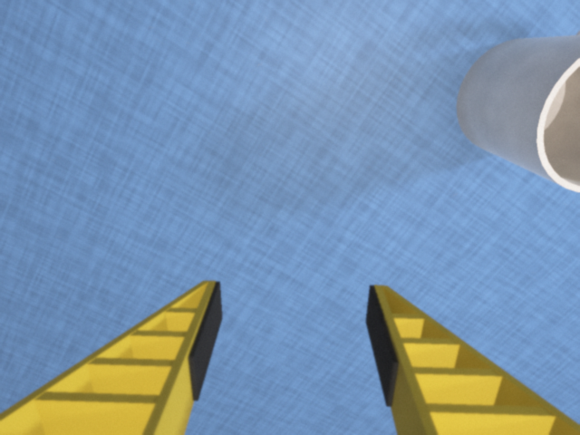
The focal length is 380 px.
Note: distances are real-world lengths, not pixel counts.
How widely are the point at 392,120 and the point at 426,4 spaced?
0.246ft

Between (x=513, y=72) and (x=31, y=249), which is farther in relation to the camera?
(x=31, y=249)

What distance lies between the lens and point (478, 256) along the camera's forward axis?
1.053 ft

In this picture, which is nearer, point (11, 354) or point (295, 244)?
point (295, 244)

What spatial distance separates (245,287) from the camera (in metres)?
0.33

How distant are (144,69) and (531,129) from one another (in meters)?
0.23

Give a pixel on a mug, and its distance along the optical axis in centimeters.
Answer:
(521, 103), 19.9 centimeters

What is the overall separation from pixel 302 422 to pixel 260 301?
156mm

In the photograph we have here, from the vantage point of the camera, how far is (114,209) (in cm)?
29.6

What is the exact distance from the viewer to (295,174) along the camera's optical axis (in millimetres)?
289

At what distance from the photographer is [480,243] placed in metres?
0.32

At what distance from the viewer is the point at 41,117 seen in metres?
0.27

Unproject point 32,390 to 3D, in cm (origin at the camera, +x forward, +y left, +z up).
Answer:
(36.6, 24.7, -16.5)

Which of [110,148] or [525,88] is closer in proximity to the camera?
[525,88]

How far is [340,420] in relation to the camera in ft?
1.29

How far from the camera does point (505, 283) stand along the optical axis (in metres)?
0.33

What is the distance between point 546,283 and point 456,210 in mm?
115

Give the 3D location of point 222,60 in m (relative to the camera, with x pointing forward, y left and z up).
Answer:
(0.256, 0.045, 0.105)
